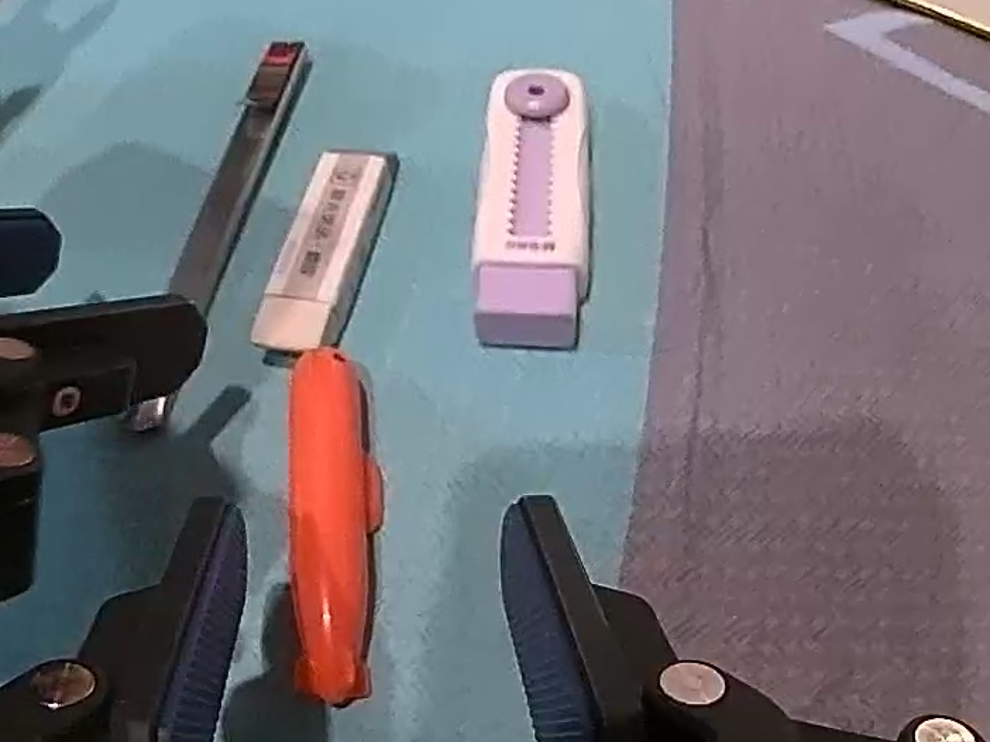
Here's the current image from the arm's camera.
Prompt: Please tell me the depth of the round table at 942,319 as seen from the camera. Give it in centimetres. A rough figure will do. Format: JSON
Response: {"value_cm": 16}

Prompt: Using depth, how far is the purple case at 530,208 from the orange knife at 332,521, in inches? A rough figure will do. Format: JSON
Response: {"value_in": 3}

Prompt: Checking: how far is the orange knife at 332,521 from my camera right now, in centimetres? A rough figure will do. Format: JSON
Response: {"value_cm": 14}

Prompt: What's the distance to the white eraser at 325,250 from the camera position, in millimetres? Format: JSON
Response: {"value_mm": 187}

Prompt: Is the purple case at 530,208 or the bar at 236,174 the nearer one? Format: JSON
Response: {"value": "purple case"}

